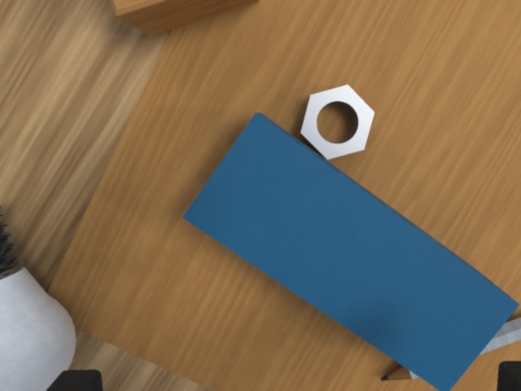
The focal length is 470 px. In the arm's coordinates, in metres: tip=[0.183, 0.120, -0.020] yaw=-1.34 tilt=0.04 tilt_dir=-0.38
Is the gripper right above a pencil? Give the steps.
Pencil: pixel (506, 334)
Going straight down, the gripper lands at: (296, 291)
Offset right in the image ~ 0.092 m
Offset up in the image ~ -0.034 m
Image right, in the arm's axes = (cos(yaw), sin(yaw)) = (cos(-1.34), sin(-1.34)) = (0.229, -0.973)
Image up, in the arm's axes = (-sin(yaw), cos(yaw)) = (0.973, 0.229)
Move = offset right * image right + offset up * image up = 0.092 * (0.229, -0.973) + (-0.034) * (0.973, 0.229) = (-0.012, -0.097) m
Goal = tip + move = (0.183, 0.120) + (-0.012, -0.097) = (0.171, 0.023) m
Distance to move = sqrt((-0.012)**2 + (-0.097)**2) = 0.098 m
Lined up (within 0.02 m)? 0.098 >= 0.02, so no
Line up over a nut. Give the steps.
Nut: pixel (359, 121)
Going straight down, the gripper lands at: (296, 291)
Offset right in the image ~ 0.025 m
Offset up in the image ~ 0.058 m
Image right, in the arm's axes = (cos(yaw), sin(yaw)) = (cos(-1.34), sin(-1.34)) = (0.229, -0.973)
Image up, in the arm's axes = (-sin(yaw), cos(yaw)) = (0.973, 0.229)
Move = offset right * image right + offset up * image up = 0.025 * (0.229, -0.973) + 0.058 * (0.973, 0.229) = (0.062, -0.011) m
Goal = tip + move = (0.183, 0.120) + (0.062, -0.011) = (0.245, 0.109) m
Distance to move = sqrt(0.062**2 + (-0.011)**2) = 0.063 m
Lined up to begin with (within 0.02 m)? 0.063 >= 0.02, so no
